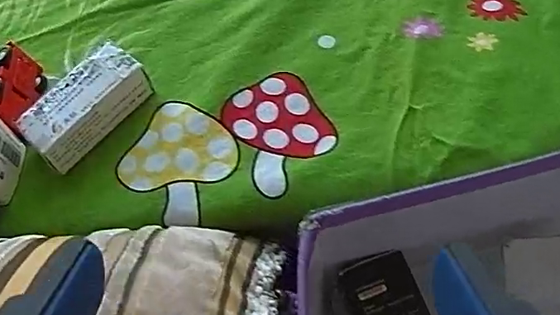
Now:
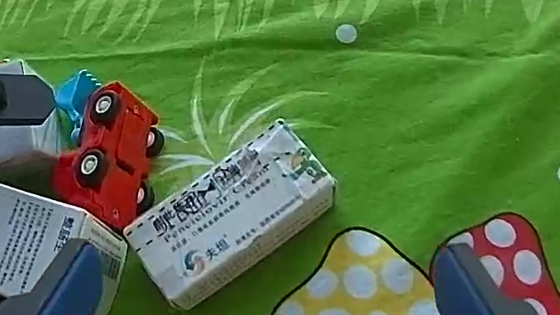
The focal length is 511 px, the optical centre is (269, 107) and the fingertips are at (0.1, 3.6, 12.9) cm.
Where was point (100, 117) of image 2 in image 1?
[0, 62]
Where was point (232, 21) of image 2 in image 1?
[90, 4]
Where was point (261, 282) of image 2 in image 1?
[110, 148]
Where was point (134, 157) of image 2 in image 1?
[26, 89]
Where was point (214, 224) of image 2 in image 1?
[68, 104]
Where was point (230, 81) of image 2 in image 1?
[88, 38]
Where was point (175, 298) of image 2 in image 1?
[51, 159]
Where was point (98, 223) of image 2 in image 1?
out of view
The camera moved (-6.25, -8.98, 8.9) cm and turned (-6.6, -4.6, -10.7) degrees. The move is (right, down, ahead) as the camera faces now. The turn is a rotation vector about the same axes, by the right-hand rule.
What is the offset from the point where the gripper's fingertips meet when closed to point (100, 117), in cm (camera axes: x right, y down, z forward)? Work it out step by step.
In image 1: (0, 62)
Lens distortion: too large to triangulate
Estimated depth ≈ 18.9 cm
Right of the camera ≈ -6.5 cm
Down from the camera ≈ 0.4 cm
From the fingertips = (right, down, depth) - fingertips = (-6.5, 0.4, 18.9) - (0.1, 3.6, 12.9) = (-6.6, -3.2, 6.0) cm
If I closed now, would that point be between the fingertips? no
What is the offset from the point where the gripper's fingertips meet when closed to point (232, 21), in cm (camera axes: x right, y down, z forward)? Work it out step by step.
In image 1: (90, 4)
Lens distortion: too large to triangulate
Estimated depth ≈ 25.1 cm
Right of the camera = (x - centre x) * depth / focal length = (232 - 269) * 25.1 / 511 = -1.8 cm
Down from the camera = (y - centre y) * depth / focal length = (21 - 107) * 25.1 / 511 = -4.2 cm
From the fingertips = (right, down, depth) - fingertips = (-1.8, -4.2, 25.1) - (0.1, 3.6, 12.9) = (-1.9, -7.8, 12.2) cm
If I closed now, would that point be between the fingertips? no
